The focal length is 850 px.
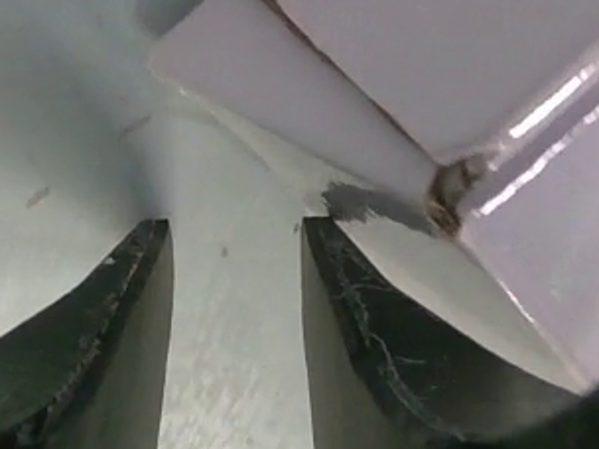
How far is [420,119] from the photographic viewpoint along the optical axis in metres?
0.093

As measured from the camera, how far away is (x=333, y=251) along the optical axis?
124 millimetres

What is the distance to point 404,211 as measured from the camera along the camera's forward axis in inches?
3.84

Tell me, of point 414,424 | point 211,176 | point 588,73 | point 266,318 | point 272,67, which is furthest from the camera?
point 266,318

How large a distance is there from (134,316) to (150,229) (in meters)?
0.034

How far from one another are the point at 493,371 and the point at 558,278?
22 millimetres

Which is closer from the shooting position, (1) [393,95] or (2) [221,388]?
(1) [393,95]

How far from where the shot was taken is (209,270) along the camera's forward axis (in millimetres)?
164

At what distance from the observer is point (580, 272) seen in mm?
103

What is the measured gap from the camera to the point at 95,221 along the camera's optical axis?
14.6 cm

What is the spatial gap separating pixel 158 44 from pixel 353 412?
7.1cm

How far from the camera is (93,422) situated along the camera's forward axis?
0.077 metres

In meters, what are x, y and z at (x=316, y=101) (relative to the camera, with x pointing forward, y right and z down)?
(0.104, 0.002, -0.015)

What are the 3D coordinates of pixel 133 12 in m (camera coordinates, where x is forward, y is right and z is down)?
(0.126, -0.026, -0.032)

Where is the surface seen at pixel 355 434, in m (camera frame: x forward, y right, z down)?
(0.081, 0.005, 0.019)

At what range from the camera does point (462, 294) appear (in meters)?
0.114

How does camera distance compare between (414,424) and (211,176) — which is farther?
(211,176)

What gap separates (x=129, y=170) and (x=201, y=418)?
2.73 inches

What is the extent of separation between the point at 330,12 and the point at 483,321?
0.154 feet

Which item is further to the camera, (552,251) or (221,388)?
(221,388)

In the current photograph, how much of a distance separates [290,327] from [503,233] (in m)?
0.097

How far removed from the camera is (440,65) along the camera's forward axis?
9.5 cm

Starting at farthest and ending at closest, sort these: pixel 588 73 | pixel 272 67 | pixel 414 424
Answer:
pixel 272 67, pixel 588 73, pixel 414 424
